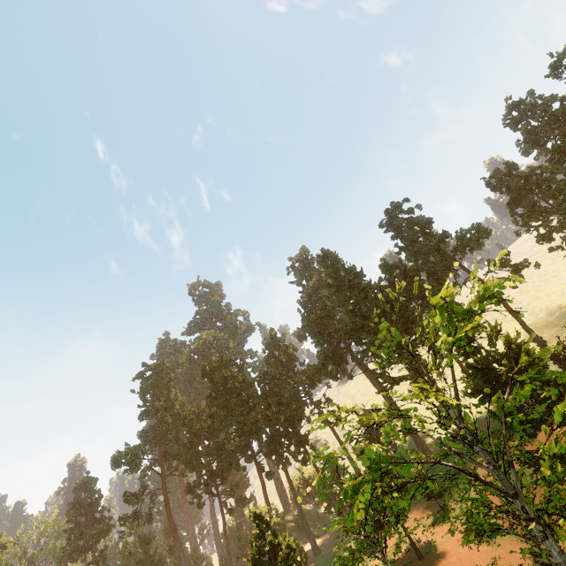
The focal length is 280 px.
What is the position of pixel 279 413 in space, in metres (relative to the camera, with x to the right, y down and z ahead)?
(-0.49, 20.60, 44.69)

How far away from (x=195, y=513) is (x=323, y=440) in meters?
37.3

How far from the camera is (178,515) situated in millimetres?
70812

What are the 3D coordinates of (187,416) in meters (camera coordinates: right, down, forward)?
(-16.29, 22.96, 48.50)

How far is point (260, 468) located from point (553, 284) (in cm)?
6584

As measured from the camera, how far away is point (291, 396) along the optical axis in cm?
4509

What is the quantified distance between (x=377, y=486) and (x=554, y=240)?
36.9m

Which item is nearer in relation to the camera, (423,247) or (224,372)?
(423,247)

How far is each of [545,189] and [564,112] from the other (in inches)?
381

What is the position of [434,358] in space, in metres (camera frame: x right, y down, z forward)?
(6.90, 3.44, 12.88)

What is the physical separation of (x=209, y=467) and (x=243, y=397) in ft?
34.2

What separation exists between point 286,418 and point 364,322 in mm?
17375

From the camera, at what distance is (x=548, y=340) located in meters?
42.0

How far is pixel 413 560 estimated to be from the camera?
2284 centimetres

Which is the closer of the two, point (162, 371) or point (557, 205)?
point (557, 205)

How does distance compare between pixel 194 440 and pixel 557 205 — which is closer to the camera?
pixel 557 205

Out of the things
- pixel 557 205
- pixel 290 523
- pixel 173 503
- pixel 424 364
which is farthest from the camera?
pixel 173 503

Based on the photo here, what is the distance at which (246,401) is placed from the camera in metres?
42.6

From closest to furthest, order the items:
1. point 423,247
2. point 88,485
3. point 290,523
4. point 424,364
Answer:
point 423,247, point 424,364, point 290,523, point 88,485

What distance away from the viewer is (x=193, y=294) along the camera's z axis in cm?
7931

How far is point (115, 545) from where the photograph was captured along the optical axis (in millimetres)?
68125

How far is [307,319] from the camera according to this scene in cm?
4669

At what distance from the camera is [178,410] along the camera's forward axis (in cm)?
4722
